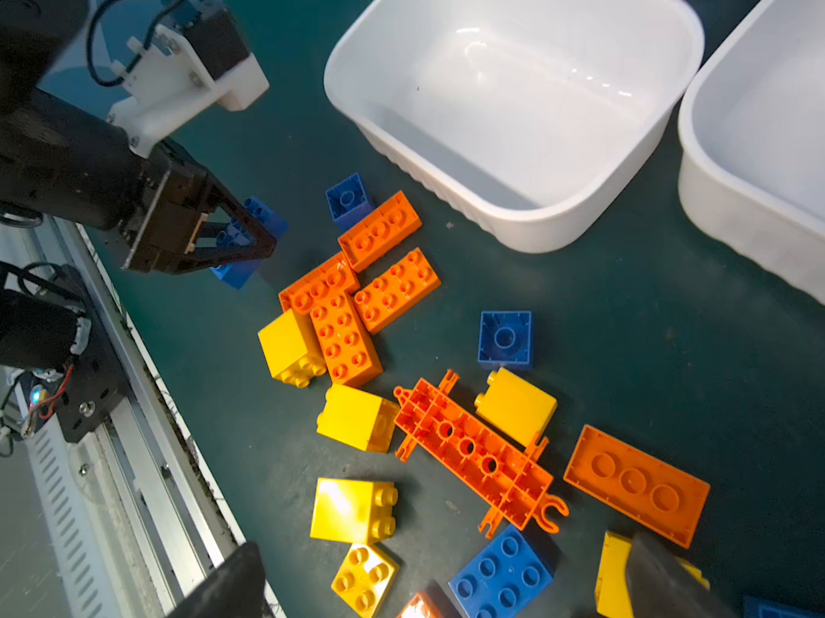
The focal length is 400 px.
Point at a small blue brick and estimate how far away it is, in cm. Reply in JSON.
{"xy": [503, 579], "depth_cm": 21.3}
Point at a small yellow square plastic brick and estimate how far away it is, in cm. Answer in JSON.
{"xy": [351, 504], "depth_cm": 23.9}
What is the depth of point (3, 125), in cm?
18.0
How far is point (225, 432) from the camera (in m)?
0.323
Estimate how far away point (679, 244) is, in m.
0.255
